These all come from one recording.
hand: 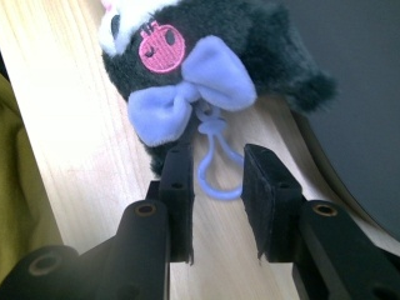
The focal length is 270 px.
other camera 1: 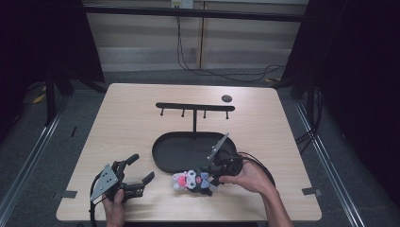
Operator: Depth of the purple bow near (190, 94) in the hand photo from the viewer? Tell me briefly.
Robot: Roughly 10.6 cm.
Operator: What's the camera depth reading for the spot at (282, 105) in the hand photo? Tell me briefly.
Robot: Close to 13.9 cm.
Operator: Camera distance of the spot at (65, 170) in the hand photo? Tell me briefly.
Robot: The spot at (65, 170) in the hand photo sits about 15.9 cm away.
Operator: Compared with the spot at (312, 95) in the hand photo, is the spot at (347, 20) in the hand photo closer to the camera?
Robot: No.
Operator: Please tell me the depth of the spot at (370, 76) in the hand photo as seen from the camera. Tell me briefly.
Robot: About 13.1 cm.
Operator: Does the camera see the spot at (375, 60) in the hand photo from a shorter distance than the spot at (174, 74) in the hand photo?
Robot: No.
